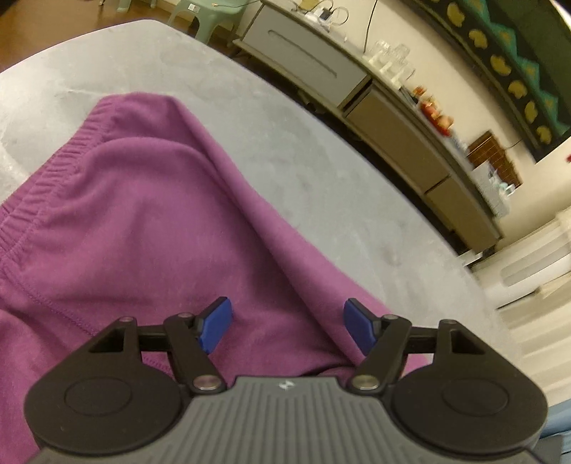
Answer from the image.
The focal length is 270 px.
Pixel (237, 21) has a depth from the camera of 1.08 m.
The z-distance from the camera to pixel (147, 43) is 0.24 m.
When pixel (125, 401) and pixel (413, 56) are compared by camera distance, the farther is pixel (413, 56).
The distance from the camera to pixel (296, 176) is 0.26 m.
The camera's distance to pixel (431, 100) comes out to 1.13 m.
The camera's distance to pixel (363, 88) comes out to 1.02 m.
